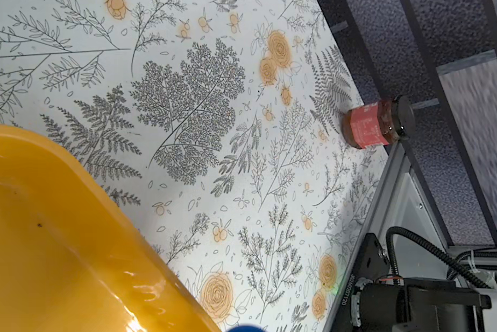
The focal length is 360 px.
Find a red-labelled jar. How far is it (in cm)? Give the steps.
Location: (376, 124)
Endpoints: (371, 103), (384, 144)
Size in pixels = sqrt((384 - 371)**2 + (144 - 103)**2) = 43 px
Actual size ~ 5.4 cm
Distance from the camera = focal length * actual size / size in pixels = 360 * 5.4 / 43 = 45.2 cm
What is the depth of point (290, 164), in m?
0.430
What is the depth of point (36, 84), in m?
0.248
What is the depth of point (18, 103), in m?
0.237
